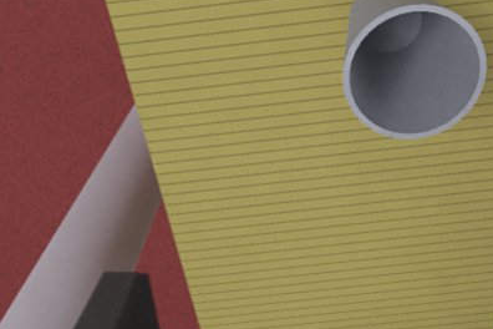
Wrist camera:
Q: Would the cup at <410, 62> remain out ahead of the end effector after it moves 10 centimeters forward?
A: yes
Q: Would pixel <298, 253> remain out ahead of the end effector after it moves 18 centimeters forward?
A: yes
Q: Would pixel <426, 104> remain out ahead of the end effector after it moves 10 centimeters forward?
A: yes
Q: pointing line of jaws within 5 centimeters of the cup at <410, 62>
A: no
